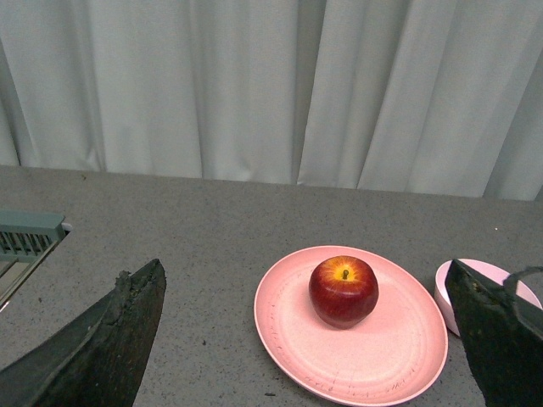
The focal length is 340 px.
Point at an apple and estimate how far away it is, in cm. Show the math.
Location: (344, 287)
Endpoints: (328, 259), (359, 321)
Size in the image = √((359 - 328)² + (321 - 259)²) = 69 px
True size ≈ 7.7 cm
Distance = focal length × true size / size in the image = 340 × 7.7 / 69 = 37.9 cm
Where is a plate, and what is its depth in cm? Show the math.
Location: (382, 362)
Endpoints: (261, 281), (440, 371)
Size in the image = √((440 - 261)² + (371 - 281)²) = 200 px
True size ≈ 22.1 cm
Distance = focal length × true size / size in the image = 340 × 22.1 / 200 = 37.6 cm
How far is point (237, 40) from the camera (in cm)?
56.7
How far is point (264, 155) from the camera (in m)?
0.68
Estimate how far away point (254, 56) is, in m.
0.58
